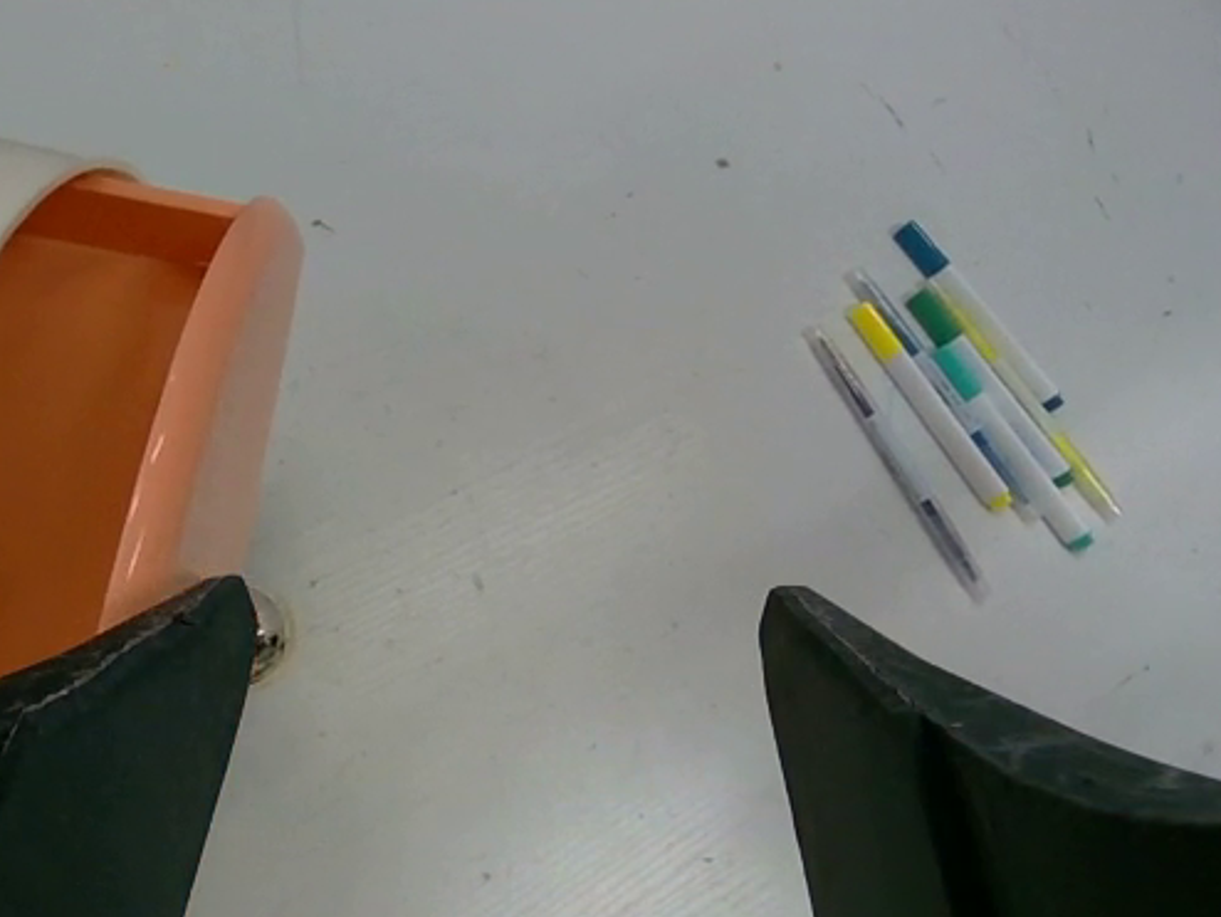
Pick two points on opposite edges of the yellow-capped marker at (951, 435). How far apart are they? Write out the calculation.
Actual span ≈ 12.2 cm
Opposite edges: (858, 307), (1003, 507)
Apparent span = √((1003 − 858)² + (507 − 307)²) = 247 px
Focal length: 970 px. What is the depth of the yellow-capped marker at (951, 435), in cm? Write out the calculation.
Depth = focal length × actual span ÷ apparent span = 970 × 12.2 ÷ 247 = 47.9 cm
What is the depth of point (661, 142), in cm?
49.0
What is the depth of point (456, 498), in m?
0.423
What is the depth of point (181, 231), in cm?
22.5
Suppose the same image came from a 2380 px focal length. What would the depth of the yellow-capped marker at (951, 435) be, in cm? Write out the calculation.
Depth = focal length × actual span ÷ apparent span = 2380 × 12.2 ÷ 247 = 117.6 cm
